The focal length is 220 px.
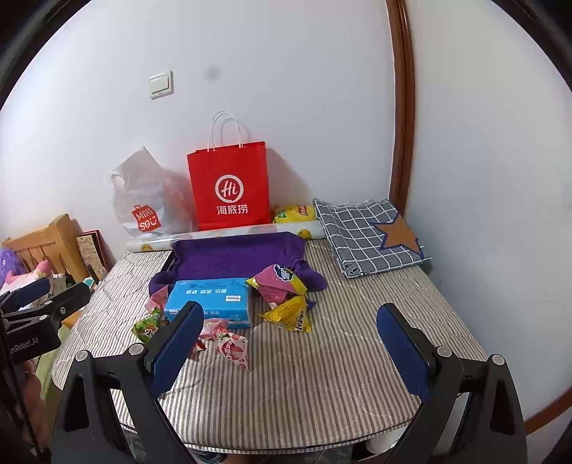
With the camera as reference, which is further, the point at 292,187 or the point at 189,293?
the point at 292,187

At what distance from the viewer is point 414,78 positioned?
491 millimetres

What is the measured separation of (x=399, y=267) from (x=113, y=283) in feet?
2.537

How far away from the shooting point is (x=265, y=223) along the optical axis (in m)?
0.666

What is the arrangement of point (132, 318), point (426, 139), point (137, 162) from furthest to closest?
point (426, 139)
point (137, 162)
point (132, 318)

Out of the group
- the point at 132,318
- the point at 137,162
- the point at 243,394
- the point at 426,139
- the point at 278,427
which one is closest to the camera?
the point at 278,427

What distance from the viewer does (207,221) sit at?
0.653 meters

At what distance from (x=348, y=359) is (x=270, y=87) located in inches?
28.41

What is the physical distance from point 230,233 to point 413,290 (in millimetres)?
503

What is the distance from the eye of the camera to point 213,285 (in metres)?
0.389

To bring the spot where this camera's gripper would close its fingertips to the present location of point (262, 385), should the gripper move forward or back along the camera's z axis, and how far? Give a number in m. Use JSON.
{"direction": "forward", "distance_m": 0.147}

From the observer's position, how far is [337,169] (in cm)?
71.5

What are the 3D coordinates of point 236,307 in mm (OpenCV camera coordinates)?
(-90, 106, 346)

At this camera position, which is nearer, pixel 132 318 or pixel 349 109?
pixel 132 318

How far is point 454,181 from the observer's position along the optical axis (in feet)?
1.496

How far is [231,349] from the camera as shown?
0.291 meters

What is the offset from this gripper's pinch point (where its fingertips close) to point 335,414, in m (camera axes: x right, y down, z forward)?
(0.061, 0.200, 0.103)

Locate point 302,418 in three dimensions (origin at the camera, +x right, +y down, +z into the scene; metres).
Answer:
(0.016, 0.239, 0.230)

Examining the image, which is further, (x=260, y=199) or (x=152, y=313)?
(x=260, y=199)

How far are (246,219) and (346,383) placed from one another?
0.521 m

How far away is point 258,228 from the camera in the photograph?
2.051ft

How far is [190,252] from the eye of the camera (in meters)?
0.581

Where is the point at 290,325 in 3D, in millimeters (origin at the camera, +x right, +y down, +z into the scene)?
(-1, 135, 345)

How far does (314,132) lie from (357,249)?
397 mm

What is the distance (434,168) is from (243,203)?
1.934 feet

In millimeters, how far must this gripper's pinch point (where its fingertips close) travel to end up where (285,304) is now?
230

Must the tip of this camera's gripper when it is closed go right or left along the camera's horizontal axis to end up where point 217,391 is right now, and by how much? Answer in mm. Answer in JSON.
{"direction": "left", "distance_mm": 110}
